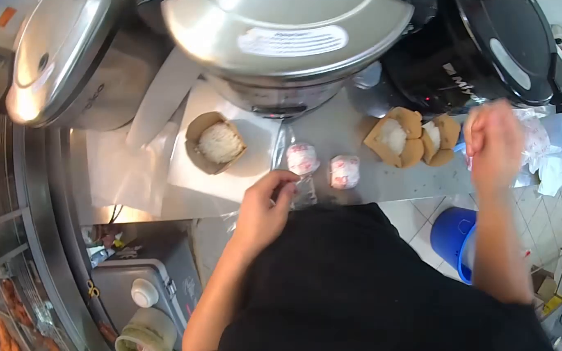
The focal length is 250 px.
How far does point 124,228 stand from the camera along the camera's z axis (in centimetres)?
141.2

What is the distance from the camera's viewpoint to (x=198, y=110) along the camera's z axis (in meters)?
0.622

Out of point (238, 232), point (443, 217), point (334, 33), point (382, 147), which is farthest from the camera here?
point (443, 217)

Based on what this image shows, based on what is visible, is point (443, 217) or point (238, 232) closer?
point (238, 232)

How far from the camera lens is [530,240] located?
5.259ft

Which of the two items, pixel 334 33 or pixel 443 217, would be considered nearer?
pixel 334 33

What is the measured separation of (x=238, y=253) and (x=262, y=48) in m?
0.288

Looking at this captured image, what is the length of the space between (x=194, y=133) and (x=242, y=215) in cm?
24.9

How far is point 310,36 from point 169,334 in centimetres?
81.9

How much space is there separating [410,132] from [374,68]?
8.14 inches

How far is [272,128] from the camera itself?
2.048ft

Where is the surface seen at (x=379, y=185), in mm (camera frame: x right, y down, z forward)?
(272, 27, 666)

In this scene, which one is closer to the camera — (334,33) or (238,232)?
(334,33)

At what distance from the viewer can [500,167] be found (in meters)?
0.193

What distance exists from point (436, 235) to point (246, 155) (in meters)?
1.641

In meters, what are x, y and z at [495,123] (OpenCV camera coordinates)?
(0.208, -0.057, 0.180)

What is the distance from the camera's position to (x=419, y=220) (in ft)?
4.904

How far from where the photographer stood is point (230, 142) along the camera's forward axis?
0.588 m

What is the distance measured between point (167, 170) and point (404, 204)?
1.335 m

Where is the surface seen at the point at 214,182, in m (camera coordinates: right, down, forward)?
(-0.169, 0.015, 0.628)

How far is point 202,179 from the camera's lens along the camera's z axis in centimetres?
63.1

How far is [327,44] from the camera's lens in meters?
0.266

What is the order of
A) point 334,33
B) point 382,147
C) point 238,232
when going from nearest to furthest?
point 334,33
point 238,232
point 382,147
